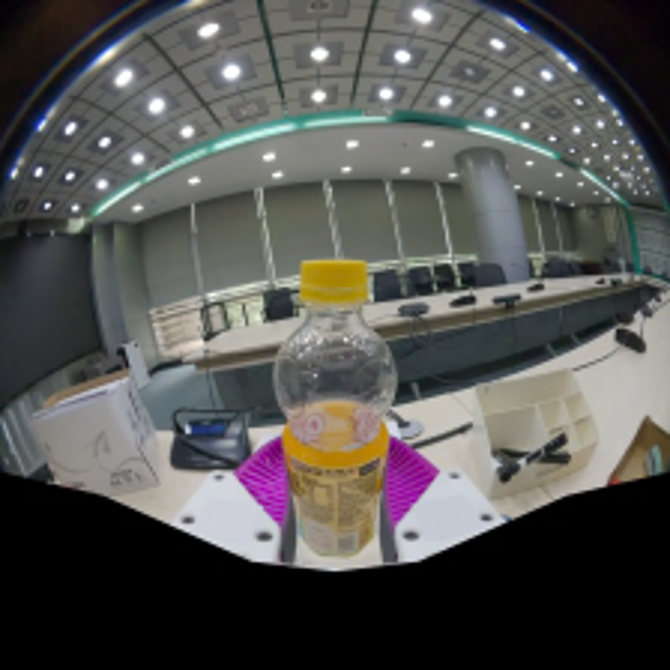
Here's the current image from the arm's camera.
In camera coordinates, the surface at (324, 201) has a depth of 15.8 feet.
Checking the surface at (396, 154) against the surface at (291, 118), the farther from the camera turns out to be the surface at (396, 154).
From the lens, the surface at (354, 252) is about 16.9 feet away.
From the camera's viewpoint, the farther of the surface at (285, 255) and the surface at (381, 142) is the surface at (285, 255).
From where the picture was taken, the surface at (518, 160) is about 10.3 feet away.
